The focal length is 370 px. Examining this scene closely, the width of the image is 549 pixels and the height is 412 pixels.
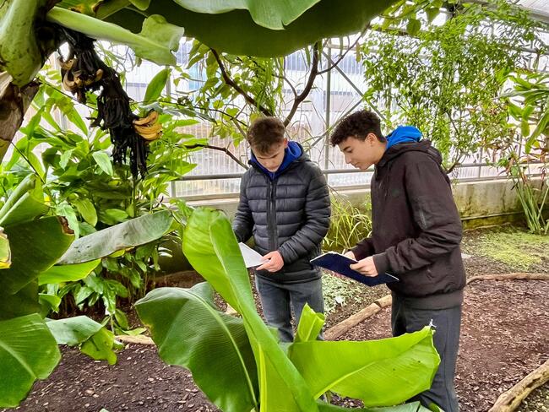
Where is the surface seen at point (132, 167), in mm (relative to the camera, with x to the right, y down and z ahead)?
(-173, -47, 453)

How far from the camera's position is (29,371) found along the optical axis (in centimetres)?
48

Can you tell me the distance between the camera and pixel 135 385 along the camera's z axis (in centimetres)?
153

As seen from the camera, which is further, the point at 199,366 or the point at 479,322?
the point at 479,322

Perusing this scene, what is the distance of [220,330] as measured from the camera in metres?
0.65

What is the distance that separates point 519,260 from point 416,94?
1.92 m

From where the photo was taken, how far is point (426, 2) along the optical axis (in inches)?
54.7

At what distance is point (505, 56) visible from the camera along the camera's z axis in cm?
263

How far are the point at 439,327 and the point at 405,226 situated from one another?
1.04ft

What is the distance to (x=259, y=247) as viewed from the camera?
5.20 feet

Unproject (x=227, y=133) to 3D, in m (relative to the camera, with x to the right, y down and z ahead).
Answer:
(-0.31, -0.48, 2.50)

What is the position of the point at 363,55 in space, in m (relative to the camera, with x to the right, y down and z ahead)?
(0.68, -1.16, 2.86)

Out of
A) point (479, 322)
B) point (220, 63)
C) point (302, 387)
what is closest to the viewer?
point (302, 387)

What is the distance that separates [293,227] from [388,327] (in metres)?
1.02

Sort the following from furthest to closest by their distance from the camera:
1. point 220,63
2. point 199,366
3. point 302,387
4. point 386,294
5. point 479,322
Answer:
point 386,294, point 479,322, point 220,63, point 199,366, point 302,387

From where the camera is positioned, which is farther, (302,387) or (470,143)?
(470,143)

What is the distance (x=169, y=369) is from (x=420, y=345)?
138 cm

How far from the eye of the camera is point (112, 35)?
34 cm

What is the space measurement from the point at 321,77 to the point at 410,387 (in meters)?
3.22

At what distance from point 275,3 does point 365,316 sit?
2060mm

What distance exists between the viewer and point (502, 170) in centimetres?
473

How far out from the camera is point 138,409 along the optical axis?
1.39m
